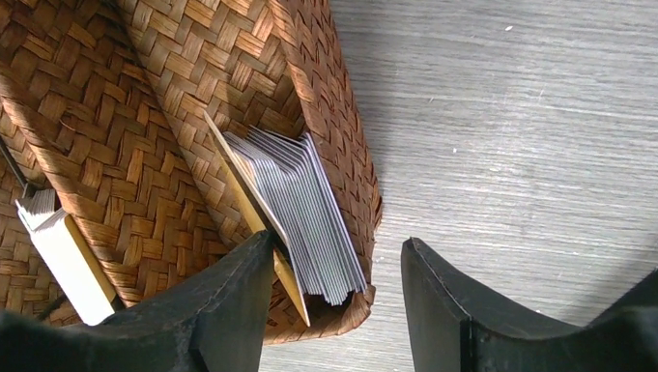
What's the 3D distance the spot at pixel (338,193) to the wicker basket at (175,77) (metres)?
0.112 meters.
Could you tell me how far apart the spot at pixel (102,212) and the spot at pixel (458,33) really are (metres)?
0.161 meters.
Report the point-to-point distance between the spot at pixel (401,12) and the spot at pixel (574,164). I need it in metres.
0.108 meters.
what depth is the wicker basket at (175,77) at
I need it in metres.
0.203 meters.
For the spot at pixel (102,212) and the spot at pixel (574,164), whose distance to the camera is larger?
The spot at pixel (574,164).
